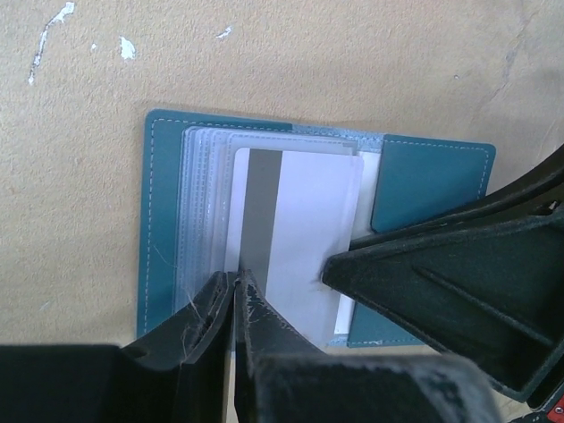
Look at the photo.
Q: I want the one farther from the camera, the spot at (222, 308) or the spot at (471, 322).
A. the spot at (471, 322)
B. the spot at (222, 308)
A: A. the spot at (471, 322)
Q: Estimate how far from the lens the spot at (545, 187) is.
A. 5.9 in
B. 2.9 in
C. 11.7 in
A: A. 5.9 in
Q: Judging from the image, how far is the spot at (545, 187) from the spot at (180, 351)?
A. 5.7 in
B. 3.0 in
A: A. 5.7 in
